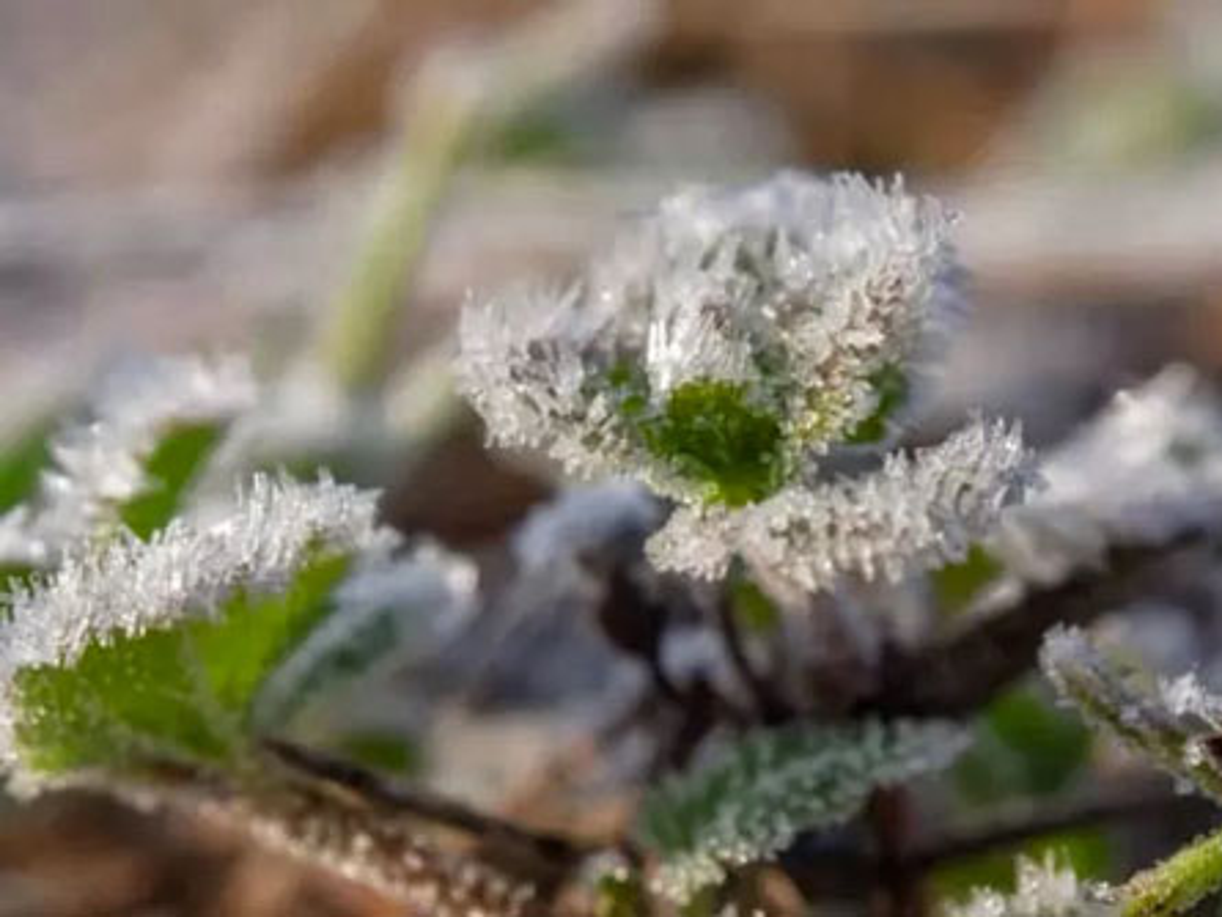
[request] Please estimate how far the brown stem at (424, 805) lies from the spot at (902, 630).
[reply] About 30 mm.
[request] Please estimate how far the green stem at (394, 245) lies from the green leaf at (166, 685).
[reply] About 107 mm.
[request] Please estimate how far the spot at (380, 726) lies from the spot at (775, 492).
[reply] About 69 mm.
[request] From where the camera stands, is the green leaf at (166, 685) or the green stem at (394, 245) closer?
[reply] The green leaf.
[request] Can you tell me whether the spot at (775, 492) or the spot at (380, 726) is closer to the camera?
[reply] The spot at (775, 492).
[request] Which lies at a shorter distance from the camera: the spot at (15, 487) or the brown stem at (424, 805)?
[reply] The brown stem at (424, 805).
